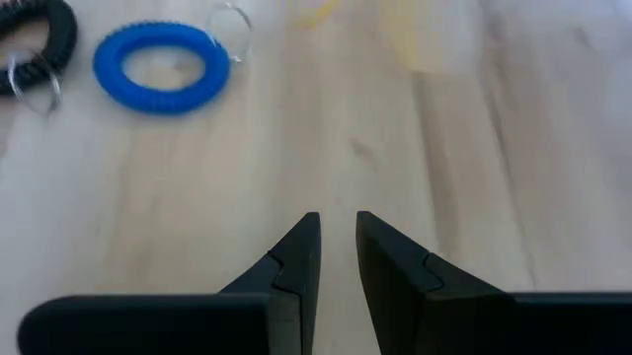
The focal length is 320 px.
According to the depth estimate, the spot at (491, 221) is 151 mm from the camera.
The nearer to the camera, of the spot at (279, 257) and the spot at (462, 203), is the spot at (279, 257).
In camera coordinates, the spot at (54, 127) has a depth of 131 mm.
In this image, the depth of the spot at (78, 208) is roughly 122 mm.
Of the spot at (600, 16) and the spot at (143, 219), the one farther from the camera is the spot at (600, 16).
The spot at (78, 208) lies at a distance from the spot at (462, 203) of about 163 mm.
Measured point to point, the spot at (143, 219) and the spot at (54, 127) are 55 mm apart.
